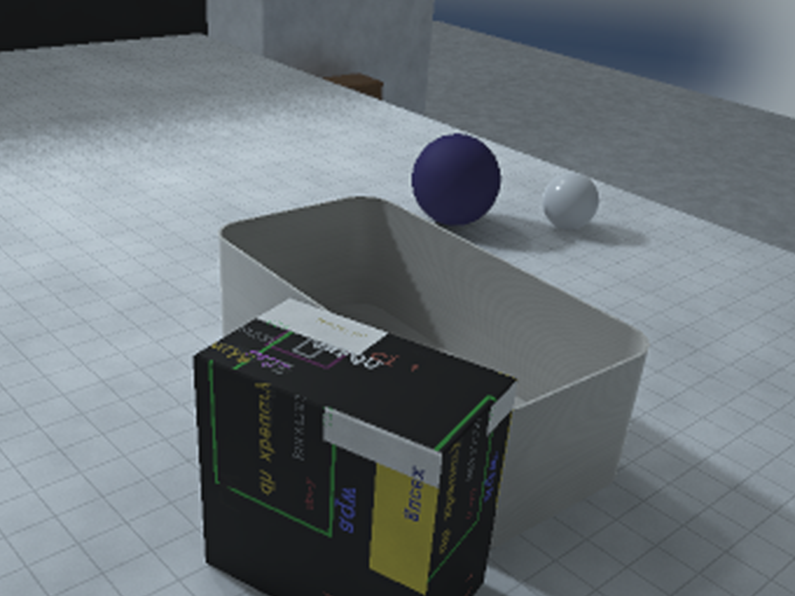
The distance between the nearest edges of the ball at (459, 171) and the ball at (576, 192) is 3.5 cm.
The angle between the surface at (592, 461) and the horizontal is 90 deg.
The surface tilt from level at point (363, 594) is 90 deg.
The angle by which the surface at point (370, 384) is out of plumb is 90 deg.
